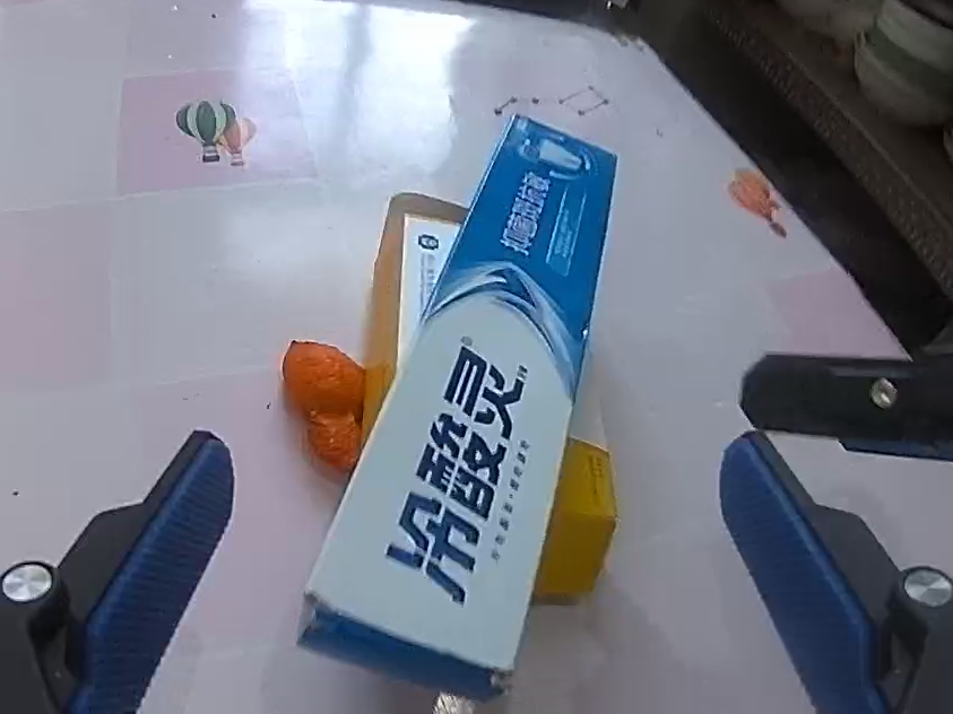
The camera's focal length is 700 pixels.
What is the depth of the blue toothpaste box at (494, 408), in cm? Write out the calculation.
Real size ≈ 4.2 cm
Edges: (397, 379), (568, 430)
Size in pixels = sqrt((568 - 397)^2 + (430 - 379)^2) = 178 px
Distance from the camera = focal length * real size / size in pixels = 700 * 4.2 / 178 = 16.5 cm
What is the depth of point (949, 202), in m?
0.65
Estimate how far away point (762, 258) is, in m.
0.33
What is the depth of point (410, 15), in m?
0.43
